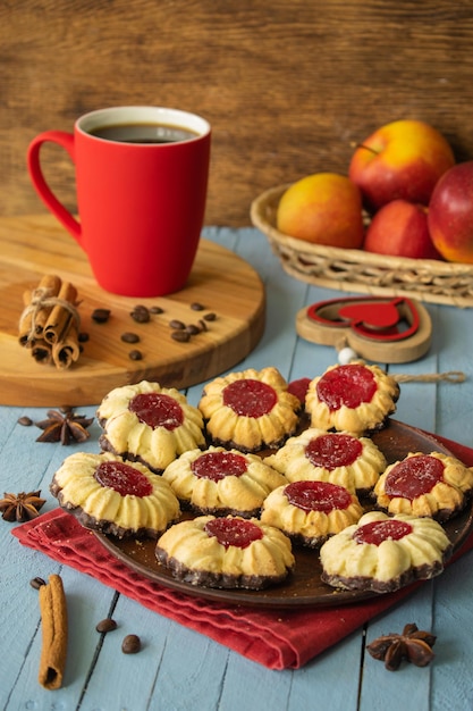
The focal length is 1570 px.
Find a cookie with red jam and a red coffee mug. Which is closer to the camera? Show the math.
Cookie with red jam: at (226, 552), depth ≈ 68.7 cm
Red coffee mug: at (134, 193), depth ≈ 89.8 cm
Comparison: 68.7 < 89.8
Closer to the camera: cookie with red jam
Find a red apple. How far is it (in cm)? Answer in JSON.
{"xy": [400, 162], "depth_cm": 100.8}
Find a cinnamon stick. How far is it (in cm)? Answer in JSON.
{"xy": [52, 633], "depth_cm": 68.5}
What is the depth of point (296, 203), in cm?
100.2
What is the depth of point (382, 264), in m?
0.96
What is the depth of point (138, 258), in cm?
92.2
